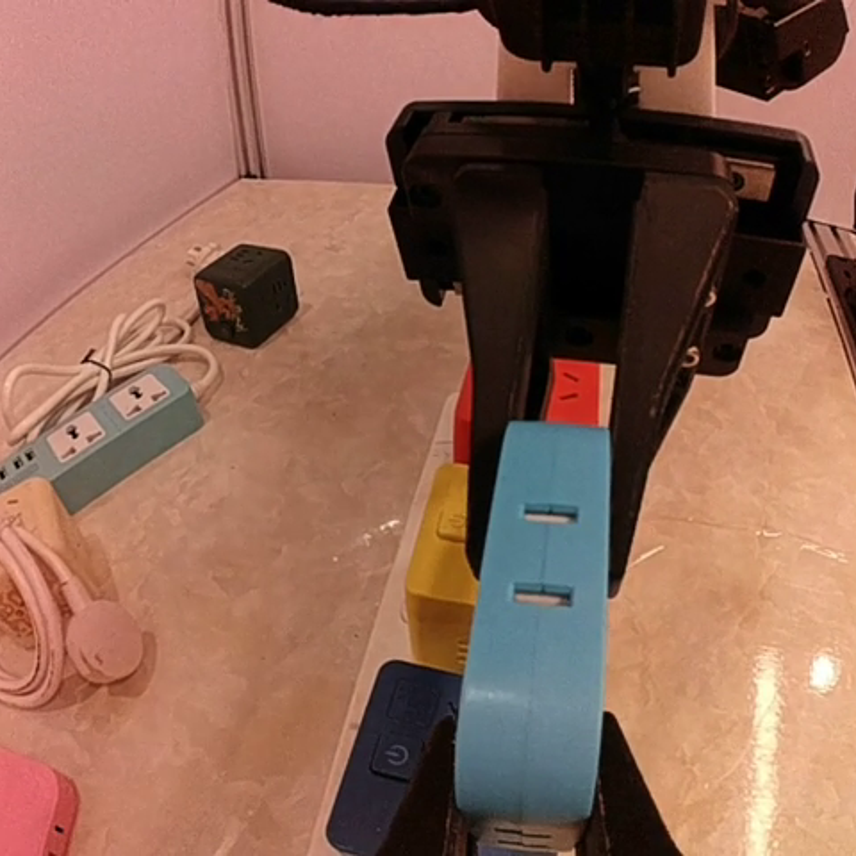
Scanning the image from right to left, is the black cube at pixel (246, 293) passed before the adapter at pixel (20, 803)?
yes
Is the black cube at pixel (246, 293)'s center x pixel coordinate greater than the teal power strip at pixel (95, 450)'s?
yes
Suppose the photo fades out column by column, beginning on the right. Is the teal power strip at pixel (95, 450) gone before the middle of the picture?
no
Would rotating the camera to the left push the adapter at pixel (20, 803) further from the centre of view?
no
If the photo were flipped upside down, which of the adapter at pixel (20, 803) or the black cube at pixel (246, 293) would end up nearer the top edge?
the adapter
